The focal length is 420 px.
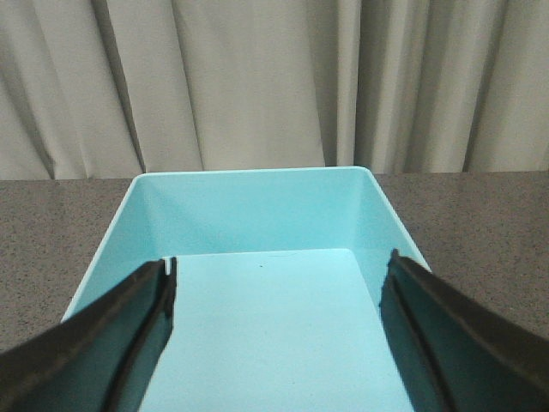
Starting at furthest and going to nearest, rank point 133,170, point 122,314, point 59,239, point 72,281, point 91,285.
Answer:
point 133,170 > point 59,239 > point 72,281 > point 91,285 > point 122,314

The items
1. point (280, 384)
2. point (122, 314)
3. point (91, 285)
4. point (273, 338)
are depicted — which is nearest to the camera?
point (122, 314)

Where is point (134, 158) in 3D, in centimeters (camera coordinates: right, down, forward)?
(-21.1, -4.3, 63.1)

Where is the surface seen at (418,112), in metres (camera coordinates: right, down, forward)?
(0.223, -0.117, 0.660)

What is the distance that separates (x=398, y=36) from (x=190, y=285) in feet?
1.38

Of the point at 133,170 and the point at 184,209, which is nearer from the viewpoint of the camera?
the point at 184,209

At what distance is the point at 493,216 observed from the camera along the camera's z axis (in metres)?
0.54

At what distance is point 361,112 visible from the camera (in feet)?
2.12

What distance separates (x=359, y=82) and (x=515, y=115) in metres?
0.23

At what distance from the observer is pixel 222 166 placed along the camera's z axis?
0.65 meters

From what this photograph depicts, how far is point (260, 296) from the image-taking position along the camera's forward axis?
411 millimetres

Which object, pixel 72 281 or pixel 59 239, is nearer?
pixel 72 281

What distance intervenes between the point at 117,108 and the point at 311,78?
0.898 feet

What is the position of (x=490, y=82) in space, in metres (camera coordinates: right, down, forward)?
(0.321, -0.156, 0.634)

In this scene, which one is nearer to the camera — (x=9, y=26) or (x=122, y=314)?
(x=122, y=314)

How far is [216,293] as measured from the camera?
41.5 centimetres

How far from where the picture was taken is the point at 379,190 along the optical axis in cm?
39.1

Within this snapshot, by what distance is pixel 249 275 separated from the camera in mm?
438

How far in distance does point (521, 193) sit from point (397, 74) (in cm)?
24.1

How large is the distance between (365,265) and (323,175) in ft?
0.33

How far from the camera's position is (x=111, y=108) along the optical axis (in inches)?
22.90

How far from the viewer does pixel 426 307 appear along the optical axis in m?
0.09

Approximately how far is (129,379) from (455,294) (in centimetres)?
6.9
